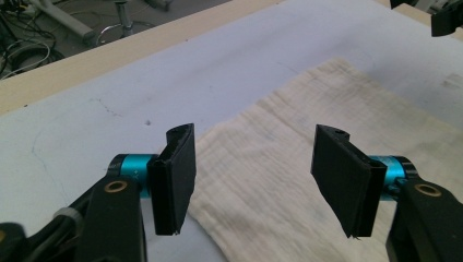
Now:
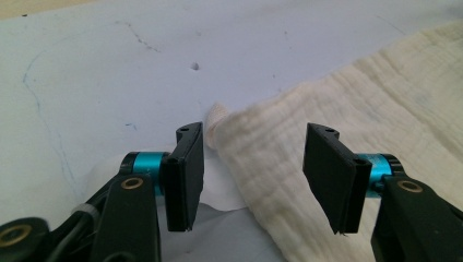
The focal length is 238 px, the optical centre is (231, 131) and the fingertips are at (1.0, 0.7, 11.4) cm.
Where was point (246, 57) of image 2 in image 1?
[181, 110]
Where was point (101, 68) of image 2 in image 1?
[83, 134]
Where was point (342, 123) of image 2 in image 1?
[248, 146]
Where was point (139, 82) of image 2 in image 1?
[110, 140]
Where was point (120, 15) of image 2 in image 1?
[92, 94]
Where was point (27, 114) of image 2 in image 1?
[38, 173]
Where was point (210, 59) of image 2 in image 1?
[157, 115]
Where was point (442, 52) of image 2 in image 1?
[320, 84]
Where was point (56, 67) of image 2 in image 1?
[53, 138]
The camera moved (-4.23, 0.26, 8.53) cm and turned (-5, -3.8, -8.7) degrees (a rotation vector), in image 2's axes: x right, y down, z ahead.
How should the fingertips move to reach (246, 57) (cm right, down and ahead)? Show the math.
In image 1: (181, 110)
Lens distortion: small
Corrected for the turn = (181, 110) rotated by (5, 3.8, 8.7) degrees = (202, 83)
Parallax in x = 202 - 246 = -44 px
Pixels from centre = 202 - 231 = -29 px
Depth = (focal length * move right - pixels from centre * move ahead) / parallax = (238 * (-4.23) - (-29) * 8.53) / (-44) = (-1006.74 - (-247.37)) / (-44) = -759.37 / (-44) = 17.3 cm
Right of the camera = (x - centre x) * depth / focal length = (246 - 231) * 17.3 / 238 = 1.1 cm
Down from the camera = (y - centre y) * depth / focal length = (57 - 131) * 17.3 / 238 = -5.4 cm
Offset = (right, down, depth) - fingertips = (1.1, -5.4, 17.3) - (1.0, 0.7, 11.4) = (0.1, -6.1, 5.9) cm
Between the fingers? no
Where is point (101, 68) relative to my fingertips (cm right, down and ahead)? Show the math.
In image 1: (83, 134)
Lens distortion: small
Corrected for the turn = (83, 134) rotated by (5, 3.8, 8.7) degrees = (106, 93)
Parallax in y = 93 - 68 = 25 px
Pixels from centre = 93 - 131 = -38 px
Depth = (focal length * move down - pixels from centre * move ahead) / parallax = (238 * 0.26 - (-38) * 8.53) / 25 = (61.88 - (-324.14)) / 25 = 386.02 / 25 = 15.4 cm
Right of the camera = (x - centre x) * depth / focal length = (101 - 231) * 15.4 / 238 = -8.4 cm
Down from the camera = (y - centre y) * depth / focal length = (68 - 131) * 15.4 / 238 = -4.1 cm
Offset = (right, down, depth) - fingertips = (-8.4, -4.1, 15.4) - (1.0, 0.7, 11.4) = (-9.4, -4.8, 4.0) cm
Between the fingers? no
